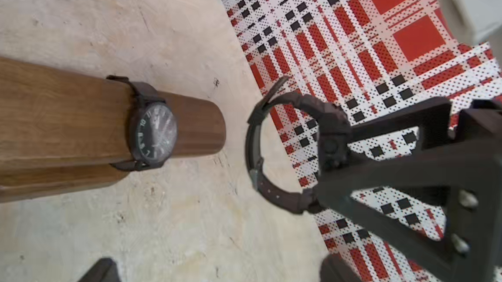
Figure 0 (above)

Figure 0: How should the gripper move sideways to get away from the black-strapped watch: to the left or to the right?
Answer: right
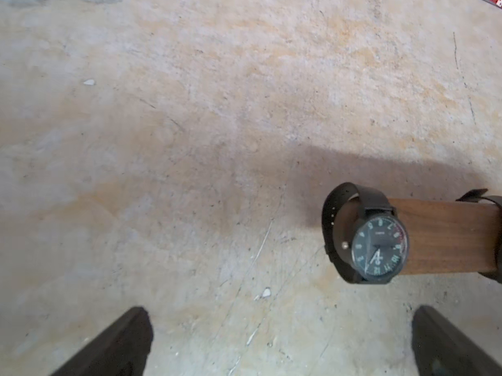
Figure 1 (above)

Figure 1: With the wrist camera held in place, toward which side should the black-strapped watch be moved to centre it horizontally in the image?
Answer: left
